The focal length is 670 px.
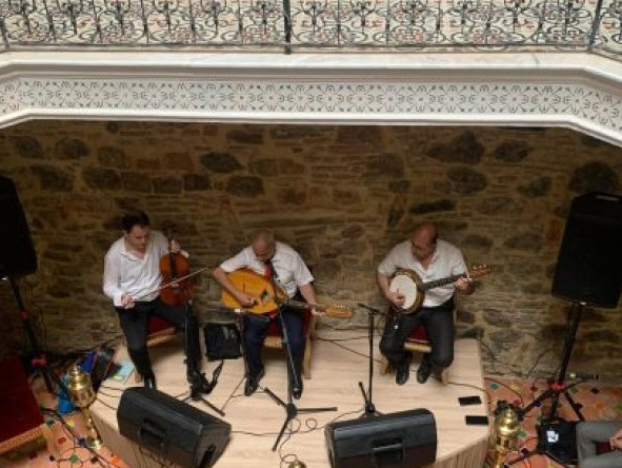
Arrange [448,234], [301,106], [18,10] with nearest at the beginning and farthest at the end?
[301,106] < [18,10] < [448,234]

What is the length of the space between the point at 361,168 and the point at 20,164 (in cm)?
269

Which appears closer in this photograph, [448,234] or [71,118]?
[71,118]

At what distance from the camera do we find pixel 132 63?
3764 millimetres

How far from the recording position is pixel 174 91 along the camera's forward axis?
152 inches

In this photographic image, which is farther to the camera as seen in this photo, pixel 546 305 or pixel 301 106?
pixel 546 305

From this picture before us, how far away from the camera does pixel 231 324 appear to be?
578cm

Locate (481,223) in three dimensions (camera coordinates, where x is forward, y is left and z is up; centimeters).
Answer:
(524, -133, 8)

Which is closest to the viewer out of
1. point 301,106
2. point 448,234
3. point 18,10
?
point 301,106

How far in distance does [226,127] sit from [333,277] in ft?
5.08

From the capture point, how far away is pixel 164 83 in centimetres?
384

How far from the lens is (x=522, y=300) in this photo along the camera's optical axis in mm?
5538

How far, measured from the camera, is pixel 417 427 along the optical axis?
4.39 metres

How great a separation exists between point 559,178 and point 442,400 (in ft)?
6.17

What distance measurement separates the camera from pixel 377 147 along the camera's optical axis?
5018mm

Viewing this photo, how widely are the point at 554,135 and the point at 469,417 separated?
7.02 feet

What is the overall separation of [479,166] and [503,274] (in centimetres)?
100

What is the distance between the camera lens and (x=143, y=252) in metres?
5.18

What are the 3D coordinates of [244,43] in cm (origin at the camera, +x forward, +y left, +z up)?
(381, 37, 106)

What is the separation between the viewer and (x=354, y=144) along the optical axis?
503cm

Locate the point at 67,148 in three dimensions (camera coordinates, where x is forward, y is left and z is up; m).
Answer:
(5.27, 1.88, 0.66)

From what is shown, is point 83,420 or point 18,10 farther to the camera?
point 83,420

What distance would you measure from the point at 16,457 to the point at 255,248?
2565 mm
